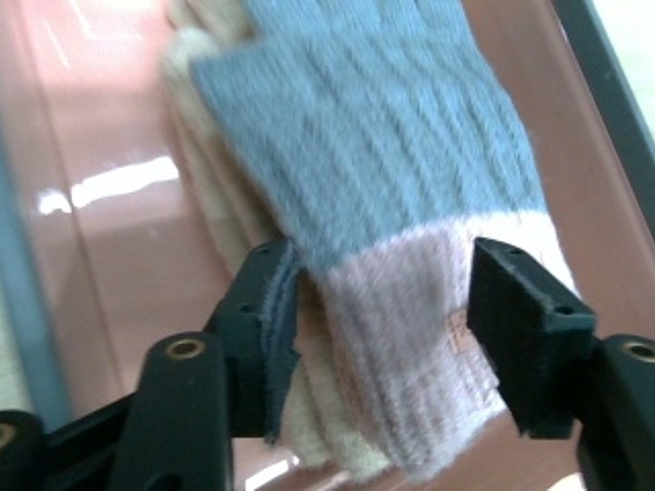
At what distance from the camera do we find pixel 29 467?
0.05 metres

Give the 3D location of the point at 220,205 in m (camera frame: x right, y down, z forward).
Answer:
(-0.039, -0.015, 0.164)

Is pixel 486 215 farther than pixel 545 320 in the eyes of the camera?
Yes

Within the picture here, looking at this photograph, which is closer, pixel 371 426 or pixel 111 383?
pixel 371 426

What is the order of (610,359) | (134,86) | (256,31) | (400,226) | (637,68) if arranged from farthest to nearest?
(637,68)
(134,86)
(256,31)
(400,226)
(610,359)

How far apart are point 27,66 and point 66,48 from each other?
0.050 ft

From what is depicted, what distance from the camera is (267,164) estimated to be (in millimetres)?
129

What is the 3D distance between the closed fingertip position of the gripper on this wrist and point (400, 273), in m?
0.01

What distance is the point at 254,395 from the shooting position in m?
0.07

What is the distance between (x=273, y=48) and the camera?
14.3 centimetres

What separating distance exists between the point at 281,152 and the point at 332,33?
0.05 metres

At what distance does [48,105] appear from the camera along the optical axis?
16.4cm

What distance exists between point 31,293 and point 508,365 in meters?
0.15

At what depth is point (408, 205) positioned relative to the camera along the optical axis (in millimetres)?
128

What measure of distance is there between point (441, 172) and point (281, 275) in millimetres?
71

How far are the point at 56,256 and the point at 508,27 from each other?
200 mm

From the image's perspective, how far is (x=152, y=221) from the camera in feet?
0.56

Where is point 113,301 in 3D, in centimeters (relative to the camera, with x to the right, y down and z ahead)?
(-7.5, 2.0, 15.8)

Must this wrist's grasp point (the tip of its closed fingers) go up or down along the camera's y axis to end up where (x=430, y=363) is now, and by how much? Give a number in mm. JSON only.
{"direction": "down", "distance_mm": 26}

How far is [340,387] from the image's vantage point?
0.450 feet

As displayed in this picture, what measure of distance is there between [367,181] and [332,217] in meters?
0.01

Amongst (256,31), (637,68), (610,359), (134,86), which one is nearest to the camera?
(610,359)

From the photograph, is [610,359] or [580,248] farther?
[580,248]

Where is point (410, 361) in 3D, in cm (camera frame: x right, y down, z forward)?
(2.4, 3.3, 12.7)

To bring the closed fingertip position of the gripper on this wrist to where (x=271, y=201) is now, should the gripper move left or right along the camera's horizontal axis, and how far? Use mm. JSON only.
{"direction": "left", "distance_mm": 30}

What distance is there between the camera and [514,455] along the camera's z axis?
20.4 centimetres

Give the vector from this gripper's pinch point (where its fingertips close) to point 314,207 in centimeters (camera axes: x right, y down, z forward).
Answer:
(-1.8, -1.8, 1.2)
